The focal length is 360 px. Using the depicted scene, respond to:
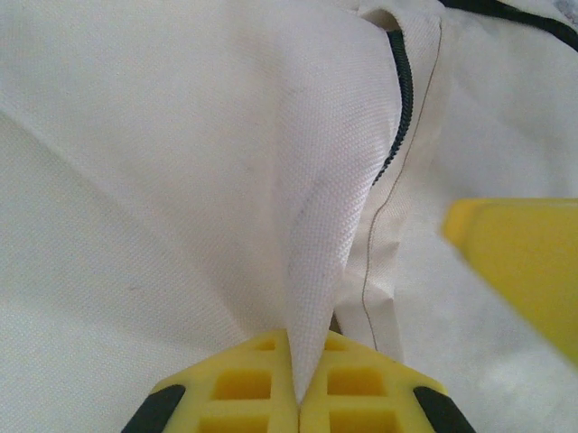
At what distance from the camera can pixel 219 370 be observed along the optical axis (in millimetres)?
70

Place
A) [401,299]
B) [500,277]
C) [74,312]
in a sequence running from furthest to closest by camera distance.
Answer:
1. [401,299]
2. [74,312]
3. [500,277]

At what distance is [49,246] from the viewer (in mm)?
122

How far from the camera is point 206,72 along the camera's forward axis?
0.433 feet

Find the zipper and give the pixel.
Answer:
(403, 99)

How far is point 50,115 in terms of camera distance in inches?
4.85

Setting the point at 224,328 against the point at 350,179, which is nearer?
the point at 350,179

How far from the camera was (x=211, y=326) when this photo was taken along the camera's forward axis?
0.13 metres

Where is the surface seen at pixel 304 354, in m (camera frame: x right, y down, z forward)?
(0.002, 0.029, 0.073)

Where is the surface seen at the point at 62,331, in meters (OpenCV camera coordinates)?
(-0.082, 0.041, 0.124)

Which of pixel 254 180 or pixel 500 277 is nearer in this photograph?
pixel 500 277

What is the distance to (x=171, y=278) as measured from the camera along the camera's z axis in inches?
5.13

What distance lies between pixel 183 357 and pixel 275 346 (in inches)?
2.63

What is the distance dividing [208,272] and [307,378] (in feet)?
0.26

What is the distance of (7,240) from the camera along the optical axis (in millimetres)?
119

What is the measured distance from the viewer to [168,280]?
13.0cm
